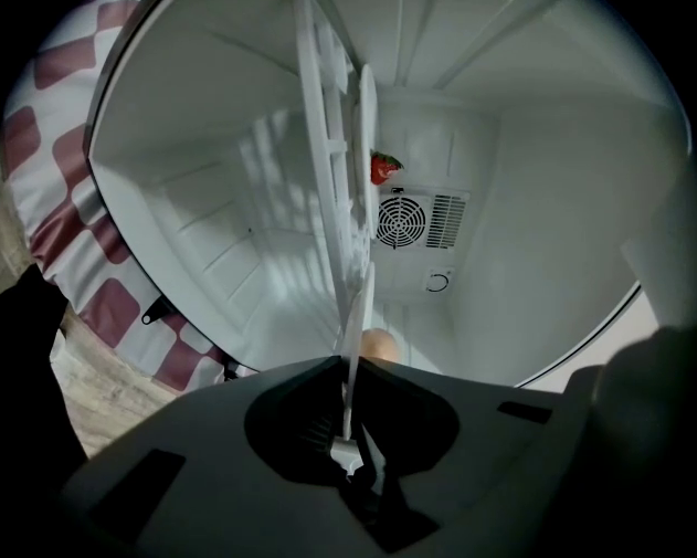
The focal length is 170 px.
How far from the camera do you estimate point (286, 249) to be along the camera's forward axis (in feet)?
1.062

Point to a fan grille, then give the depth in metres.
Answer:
[420,219], 0.226 metres

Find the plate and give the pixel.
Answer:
(354, 318)

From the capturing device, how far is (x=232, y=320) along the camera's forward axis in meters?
0.244

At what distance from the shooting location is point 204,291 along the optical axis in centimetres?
19.2

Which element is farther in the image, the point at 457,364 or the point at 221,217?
the point at 457,364

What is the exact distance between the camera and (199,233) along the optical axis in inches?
6.84

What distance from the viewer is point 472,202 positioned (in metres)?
0.195

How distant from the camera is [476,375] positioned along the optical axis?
190 mm

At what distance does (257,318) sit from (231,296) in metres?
0.084

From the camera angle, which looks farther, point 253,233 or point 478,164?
point 253,233

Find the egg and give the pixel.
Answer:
[379,346]

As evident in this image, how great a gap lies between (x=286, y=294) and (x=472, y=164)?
1.402 ft

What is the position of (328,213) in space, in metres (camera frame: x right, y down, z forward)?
(-0.010, -0.034, 0.082)

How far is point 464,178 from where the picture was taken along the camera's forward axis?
178 millimetres

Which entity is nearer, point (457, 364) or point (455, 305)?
point (457, 364)

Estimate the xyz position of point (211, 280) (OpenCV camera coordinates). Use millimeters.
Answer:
(-199, 2, 202)

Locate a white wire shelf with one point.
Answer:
[323,162]

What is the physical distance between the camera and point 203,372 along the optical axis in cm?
22.5

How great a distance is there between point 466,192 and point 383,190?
11.9cm

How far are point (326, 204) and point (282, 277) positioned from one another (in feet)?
1.108
